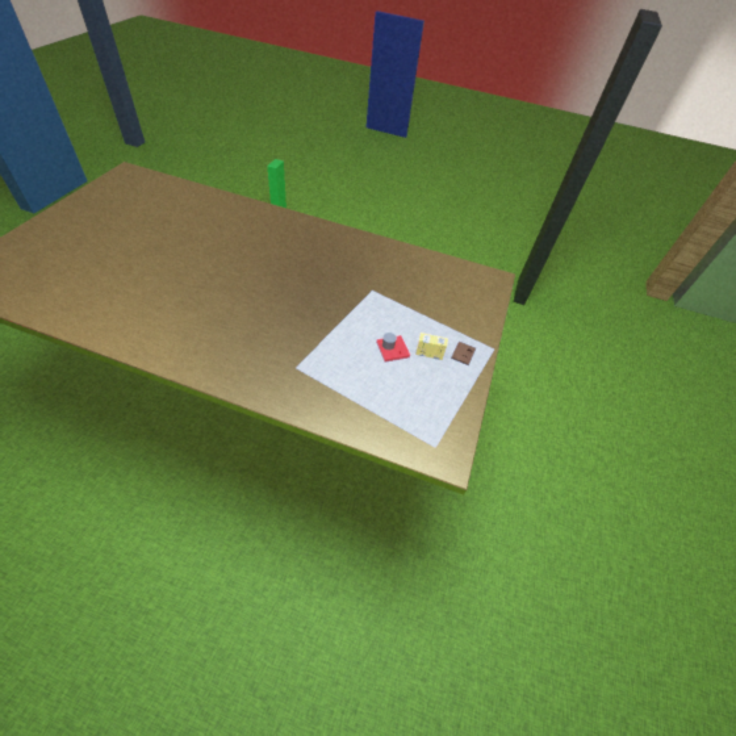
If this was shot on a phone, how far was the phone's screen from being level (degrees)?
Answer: 39°
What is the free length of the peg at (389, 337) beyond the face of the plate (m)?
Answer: 0.03m
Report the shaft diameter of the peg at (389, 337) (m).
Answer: 0.03m
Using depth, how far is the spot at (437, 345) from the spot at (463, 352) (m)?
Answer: 0.09m
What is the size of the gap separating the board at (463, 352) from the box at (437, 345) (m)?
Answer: 0.02m
